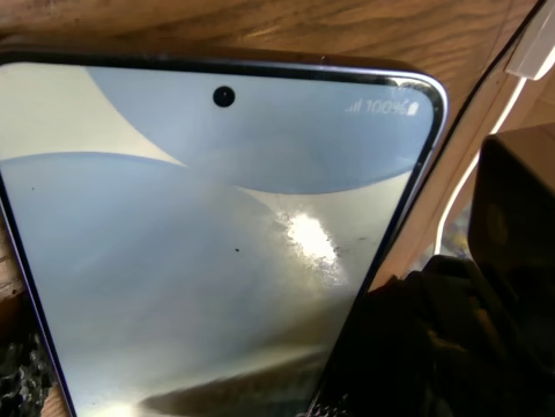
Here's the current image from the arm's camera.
[request] For alignment with the phone near (206, 175), what lateral step should the arm take?
[reply] left by 0.003 metres
[request] Determine the vertical component, in the gripper camera image, of the phone near (206, 175)'s offset from the gripper's pointing line.
(A) up by 0.047 metres (B) down by 0.047 metres
[reply] A
